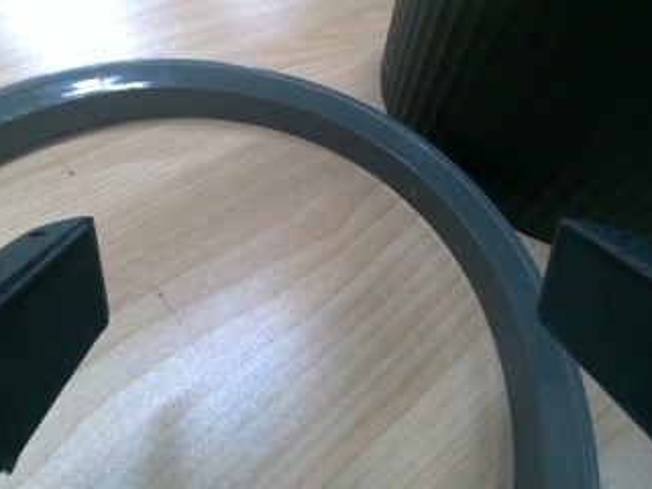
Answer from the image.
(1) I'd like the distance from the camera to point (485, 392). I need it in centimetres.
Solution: 15.6 centimetres
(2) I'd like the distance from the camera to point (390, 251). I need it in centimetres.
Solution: 18.1 centimetres
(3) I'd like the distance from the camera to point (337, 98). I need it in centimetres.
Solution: 19.9 centimetres
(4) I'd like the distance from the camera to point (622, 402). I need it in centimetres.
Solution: 7.7 centimetres
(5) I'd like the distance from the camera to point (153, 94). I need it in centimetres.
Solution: 19.3 centimetres
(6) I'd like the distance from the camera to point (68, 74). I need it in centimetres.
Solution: 18.2 centimetres
